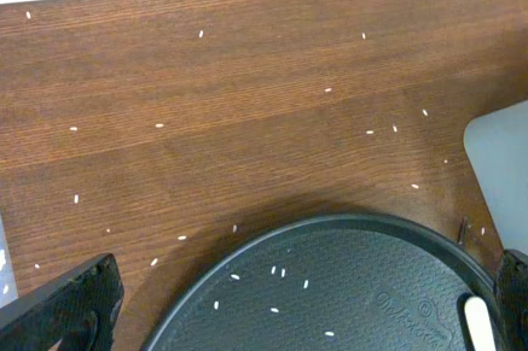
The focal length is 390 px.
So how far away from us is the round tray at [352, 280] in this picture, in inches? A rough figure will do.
14 in.
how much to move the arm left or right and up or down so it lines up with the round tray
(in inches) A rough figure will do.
Right by 1 in, then down by 8 in.
